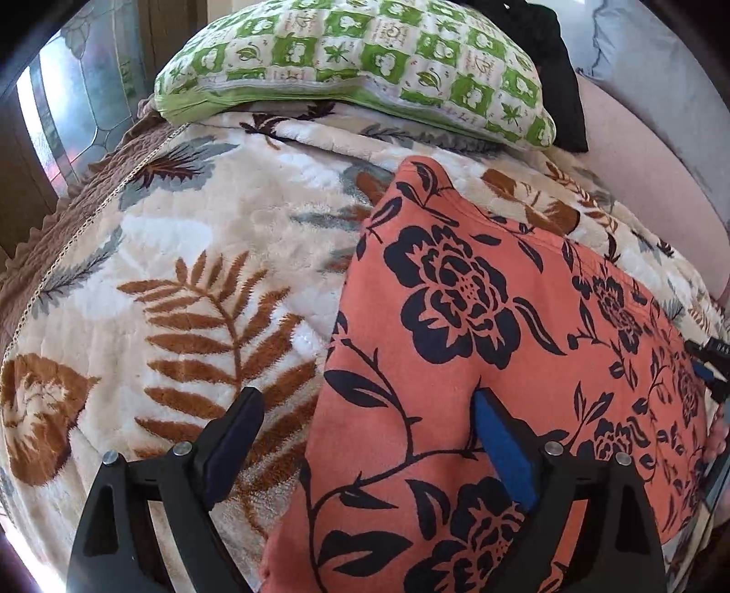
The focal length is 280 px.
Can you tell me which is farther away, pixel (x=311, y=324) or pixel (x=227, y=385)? pixel (x=311, y=324)
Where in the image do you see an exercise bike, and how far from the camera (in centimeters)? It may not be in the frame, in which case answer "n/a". n/a
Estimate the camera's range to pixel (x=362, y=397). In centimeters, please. 10.1 cm
